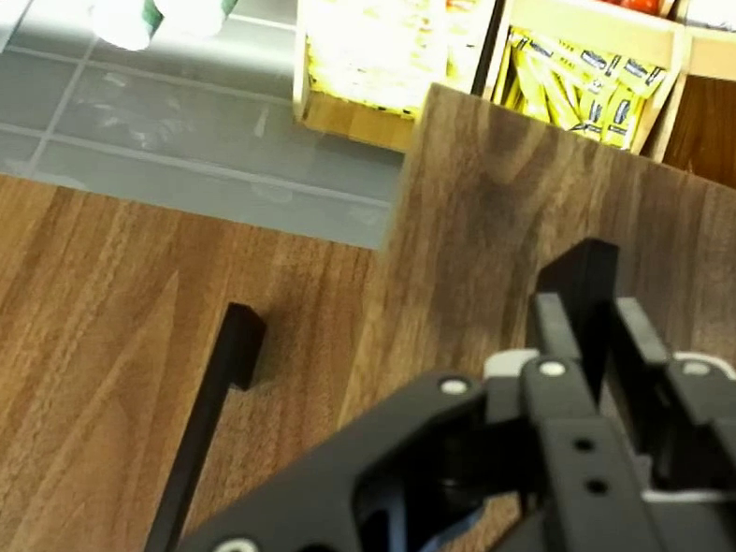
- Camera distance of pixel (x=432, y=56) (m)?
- 0.610 metres
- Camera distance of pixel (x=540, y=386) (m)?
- 0.119 metres
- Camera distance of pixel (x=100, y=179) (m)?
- 0.825 metres
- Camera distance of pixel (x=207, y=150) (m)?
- 0.821 metres
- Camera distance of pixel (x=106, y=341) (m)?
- 0.351 metres
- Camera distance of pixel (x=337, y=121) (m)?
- 0.701 metres
